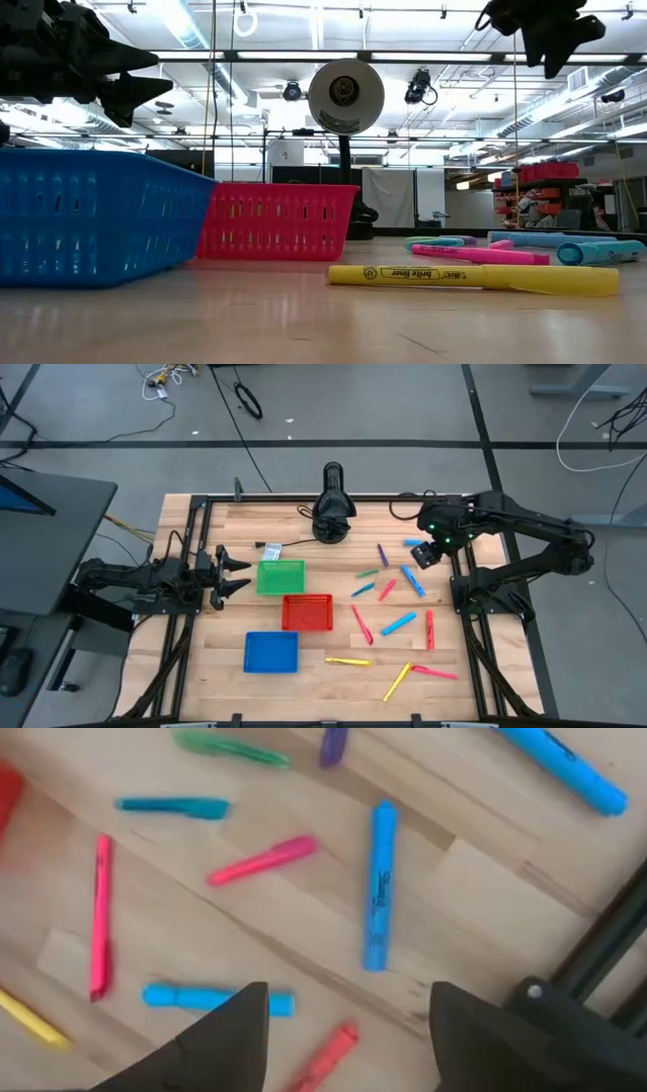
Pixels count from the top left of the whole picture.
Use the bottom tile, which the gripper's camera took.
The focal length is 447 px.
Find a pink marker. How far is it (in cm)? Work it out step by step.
Location: (262, 860)
Endpoints: (207, 881), (315, 841)
Size in the image = sqrt((315 - 207)^2 + (881 - 841)^2) = 115 px
Physical size: about 8.9 cm
Depth = focal length * physical size / size in the image = 447 * 8.9 / 115 = 34.6 cm
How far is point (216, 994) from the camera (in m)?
0.353
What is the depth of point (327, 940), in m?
0.345
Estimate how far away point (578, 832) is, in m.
0.307
